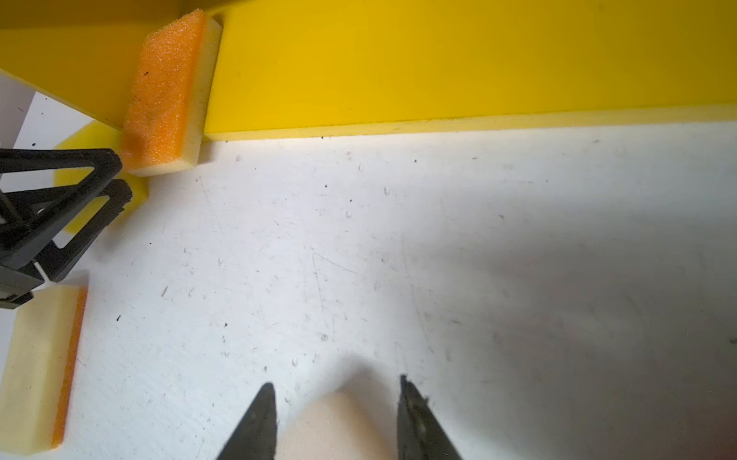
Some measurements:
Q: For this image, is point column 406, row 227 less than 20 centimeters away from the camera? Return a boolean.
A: True
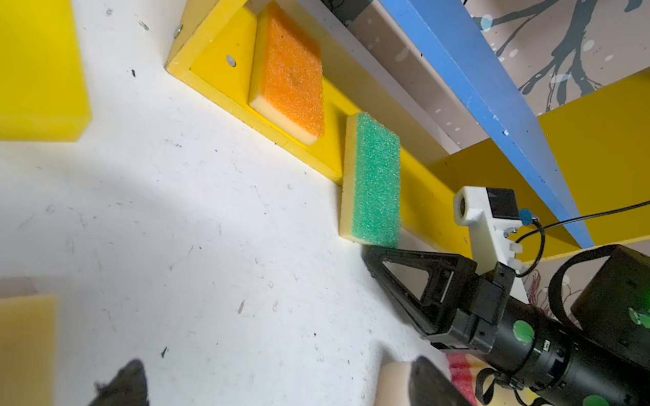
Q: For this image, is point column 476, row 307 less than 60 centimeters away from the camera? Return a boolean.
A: True
